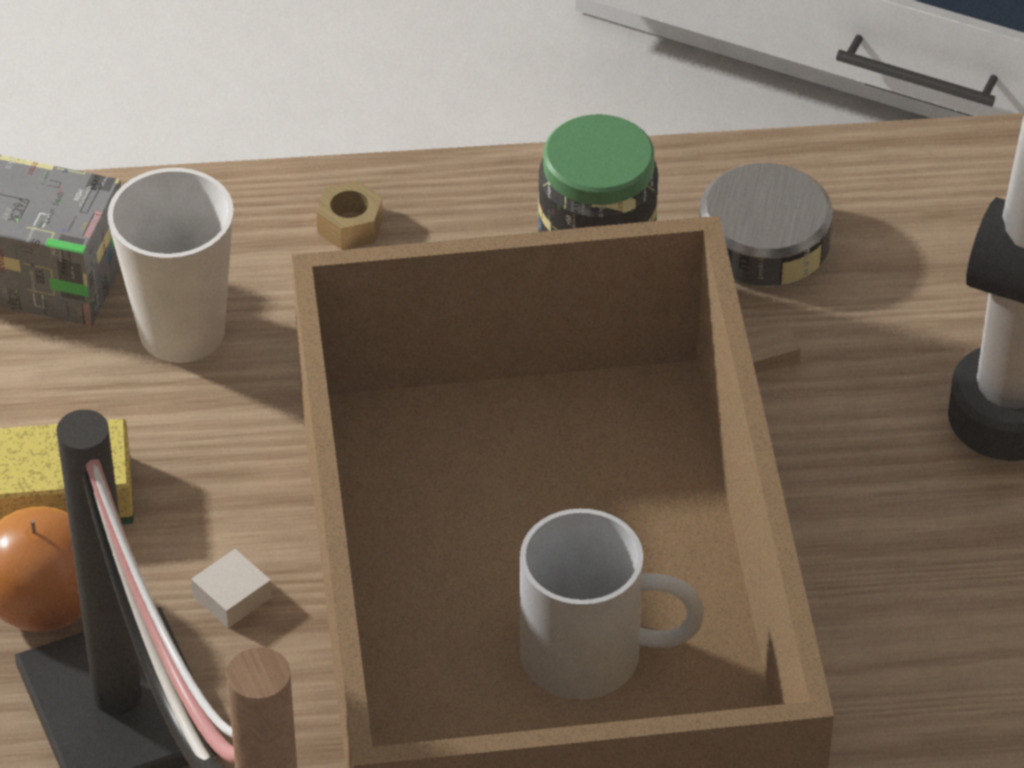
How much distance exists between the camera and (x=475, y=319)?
90.22 inches

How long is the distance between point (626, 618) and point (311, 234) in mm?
420

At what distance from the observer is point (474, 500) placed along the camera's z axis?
89.33 inches

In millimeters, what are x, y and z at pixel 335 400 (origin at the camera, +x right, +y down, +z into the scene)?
(-110, 10, 2323)

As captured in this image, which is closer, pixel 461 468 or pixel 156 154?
pixel 461 468

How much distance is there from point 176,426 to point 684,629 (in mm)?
364

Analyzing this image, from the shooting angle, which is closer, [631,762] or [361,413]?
[631,762]

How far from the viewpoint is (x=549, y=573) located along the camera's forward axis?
2.180 metres

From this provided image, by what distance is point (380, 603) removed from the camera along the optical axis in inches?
87.25

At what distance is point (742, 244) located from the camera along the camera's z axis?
2.368 m

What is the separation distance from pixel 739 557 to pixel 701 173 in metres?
0.328

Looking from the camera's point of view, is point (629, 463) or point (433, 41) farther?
point (433, 41)

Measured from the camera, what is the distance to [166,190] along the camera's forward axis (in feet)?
7.607

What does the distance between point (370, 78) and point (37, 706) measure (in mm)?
1655

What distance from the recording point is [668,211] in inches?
95.92

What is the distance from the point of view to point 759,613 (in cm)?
217.9

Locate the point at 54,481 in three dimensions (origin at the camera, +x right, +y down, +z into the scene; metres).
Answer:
(-0.274, 0.058, 2.235)
